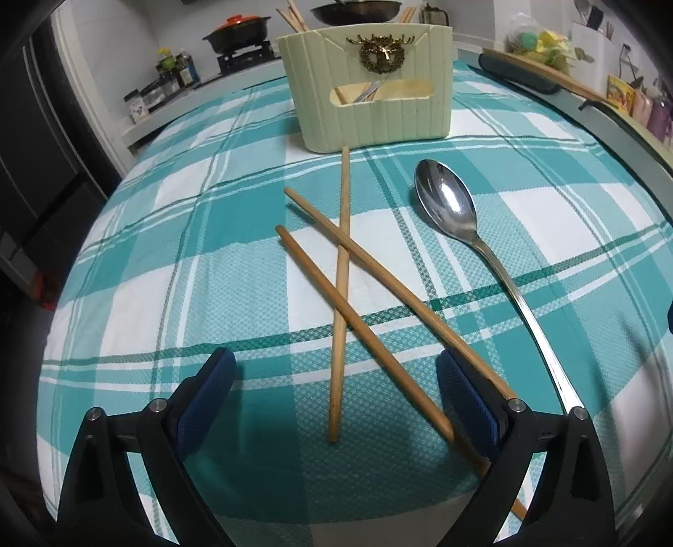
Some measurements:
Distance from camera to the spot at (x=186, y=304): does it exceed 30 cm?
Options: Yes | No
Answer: No
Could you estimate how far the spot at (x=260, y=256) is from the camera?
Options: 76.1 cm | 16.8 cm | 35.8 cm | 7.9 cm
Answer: 16.8 cm
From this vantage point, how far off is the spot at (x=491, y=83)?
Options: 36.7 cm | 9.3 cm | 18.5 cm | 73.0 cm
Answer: 36.7 cm
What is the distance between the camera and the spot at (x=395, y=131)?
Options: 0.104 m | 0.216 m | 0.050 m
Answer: 0.216 m
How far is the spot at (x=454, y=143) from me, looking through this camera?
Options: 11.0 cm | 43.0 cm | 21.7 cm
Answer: 21.7 cm
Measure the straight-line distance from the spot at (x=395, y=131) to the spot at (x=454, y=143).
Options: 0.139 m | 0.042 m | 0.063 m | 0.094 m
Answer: 0.063 m
